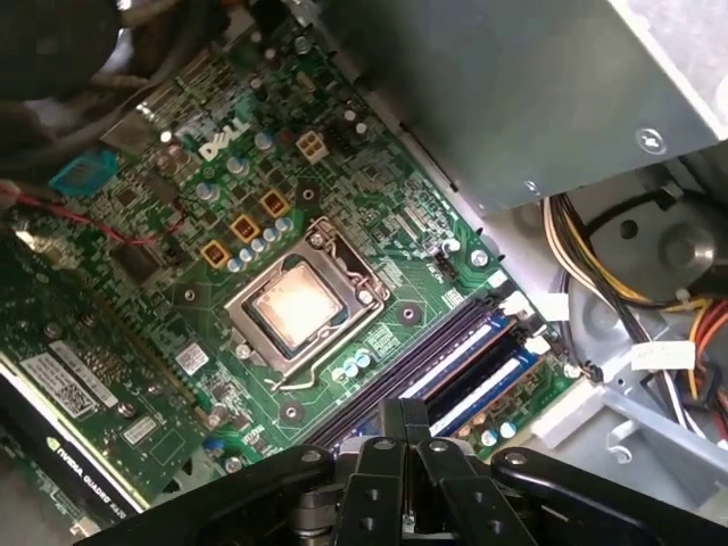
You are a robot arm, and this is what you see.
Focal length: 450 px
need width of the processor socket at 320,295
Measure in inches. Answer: 2.6
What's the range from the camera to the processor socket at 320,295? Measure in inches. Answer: 8.4
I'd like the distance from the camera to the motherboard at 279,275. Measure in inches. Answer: 8.4
